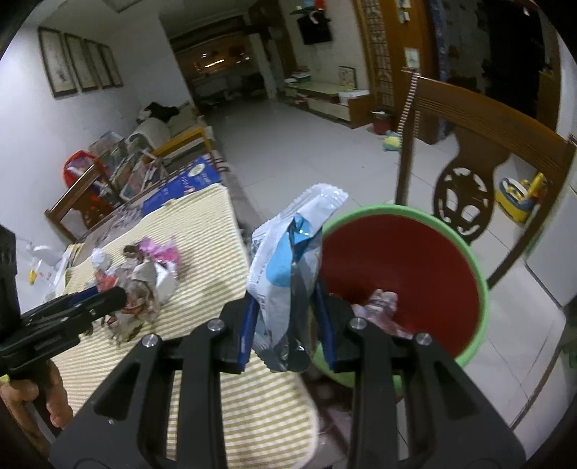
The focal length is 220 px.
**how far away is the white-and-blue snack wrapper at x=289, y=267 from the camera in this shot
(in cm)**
9.2 centimetres.

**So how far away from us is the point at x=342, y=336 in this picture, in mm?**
74 millimetres.

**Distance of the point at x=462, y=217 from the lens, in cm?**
39.3 centimetres.

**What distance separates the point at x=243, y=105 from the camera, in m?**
4.363 metres.

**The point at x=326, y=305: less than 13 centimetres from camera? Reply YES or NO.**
YES.

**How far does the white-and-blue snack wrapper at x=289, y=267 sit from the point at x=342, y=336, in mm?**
36 millimetres.

